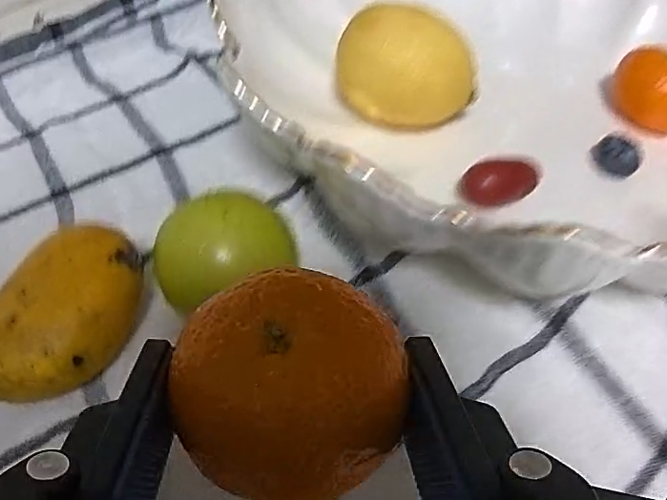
Suppose the mango gets packed so it sits right over the blueberry. In the photo, does the mango move right or left?
(A) left
(B) right
Answer: (B)
If this photo were rotated a quarter turn clockwise, would the mango end up above or below the blueberry?
(A) above
(B) below
Answer: (A)
If the red fruit seen at x=500, y=179 were pushed a little toward the left edge of the frame, would it get farther from the centre?
(A) no
(B) yes
Answer: (A)
Would pulling the lemon toward the green apple mean dragging it to the right in the image?
(A) yes
(B) no
Answer: (B)
If you subtract the horizontal image position of the lemon from that of the green apple, measured from the left edge, is the result positive?
(A) no
(B) yes
Answer: (A)
To drag the red fruit seen at x=500, y=179 toward the middle of the image, which side of it do you hold, right or left?
(A) right
(B) left
Answer: (B)
